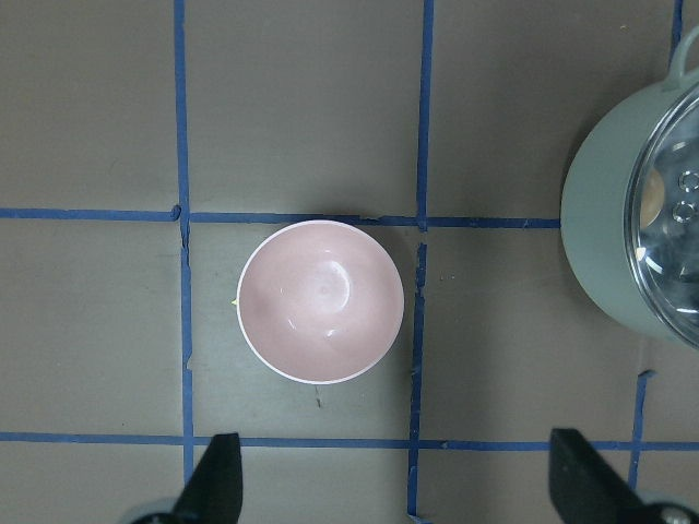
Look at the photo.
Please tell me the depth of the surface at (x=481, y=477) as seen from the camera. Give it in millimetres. 546 mm
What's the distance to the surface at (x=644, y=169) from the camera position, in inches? 14.8 in
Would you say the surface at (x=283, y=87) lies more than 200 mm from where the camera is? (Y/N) Y
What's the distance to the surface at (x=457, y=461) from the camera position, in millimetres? 543 mm
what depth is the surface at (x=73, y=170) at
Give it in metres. 0.501 m
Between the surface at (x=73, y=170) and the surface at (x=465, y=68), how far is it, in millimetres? 398 mm
